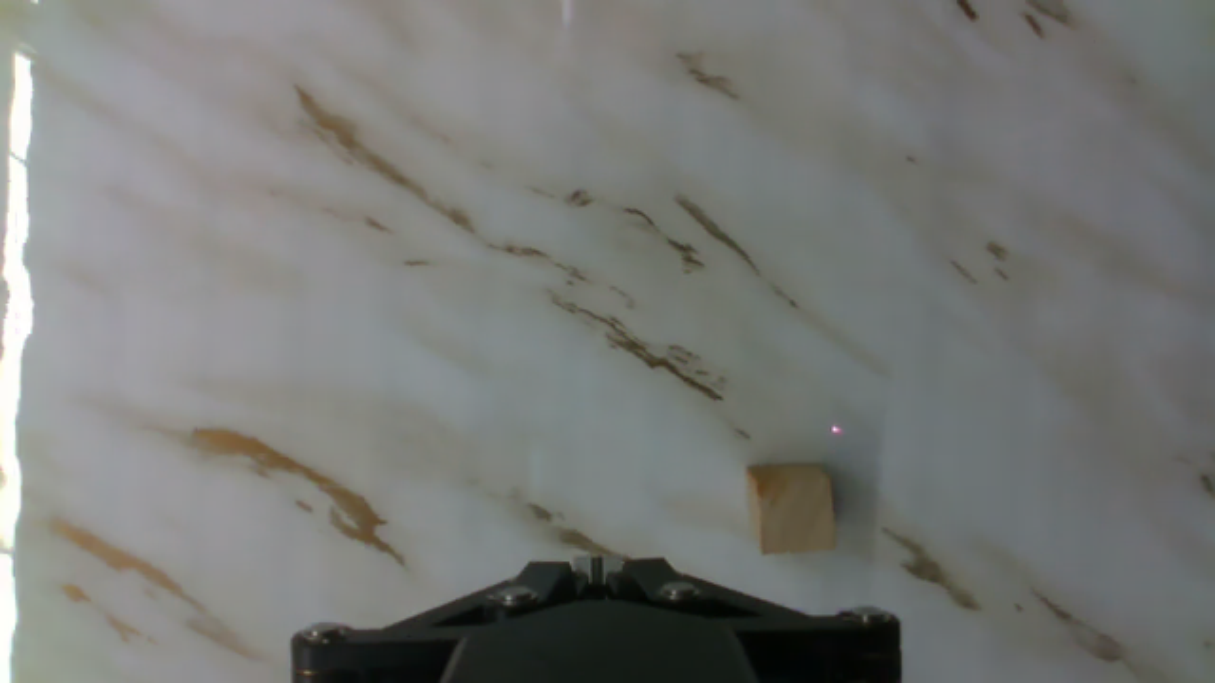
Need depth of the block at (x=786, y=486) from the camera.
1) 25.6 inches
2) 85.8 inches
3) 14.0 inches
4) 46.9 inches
3
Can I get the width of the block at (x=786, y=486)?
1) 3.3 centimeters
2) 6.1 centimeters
1
